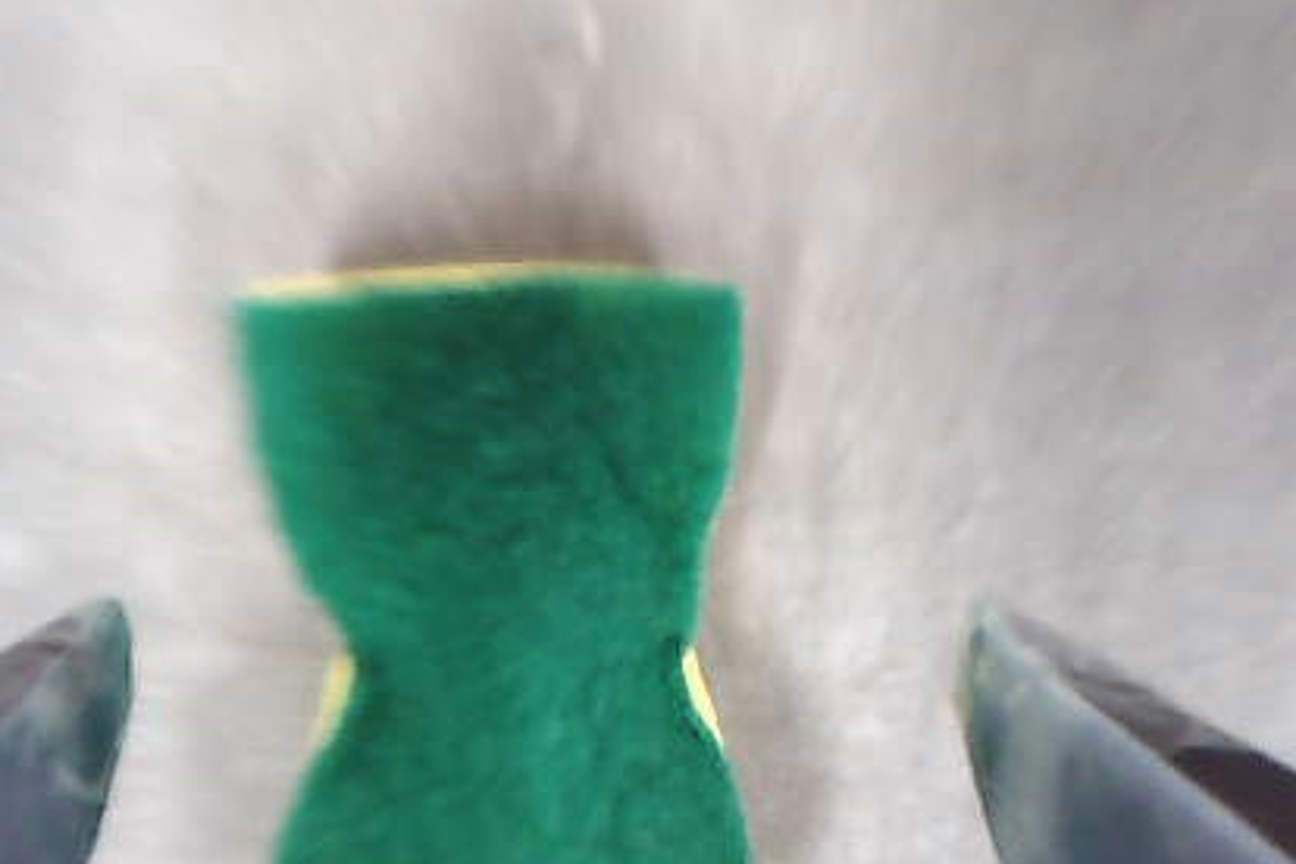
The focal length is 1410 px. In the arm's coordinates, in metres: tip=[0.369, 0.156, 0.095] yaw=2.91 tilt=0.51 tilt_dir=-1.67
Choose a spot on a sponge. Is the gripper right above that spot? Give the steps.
Sponge: pixel (502, 630)
Spot straight below the gripper: (568, 615)
Error right in the picture ≈ -0.008 m
Error up in the picture ≈ -0.002 m
Picture right, in the arm's axes = (cos(yaw), sin(yaw)) = (cos(2.91), sin(2.91)) = (-0.973, 0.230)
Picture up, in the arm's axes = (-sin(yaw), cos(yaw)) = (-0.230, -0.973)
Move = error right × picture right + error up × picture up = -0.008 × (-0.973, 0.230) + (-0.002) × (-0.230, -0.973) = (0.008, 0.000) m
Goal = tip + move = (0.369, 0.156) + (0.008, 0.000) = (0.377, 0.156) m
Distance to move = √(0.008² + 0.000²) = 0.008 m
Lined up (within 0.02 m)? 0.008 < 0.02, so yes
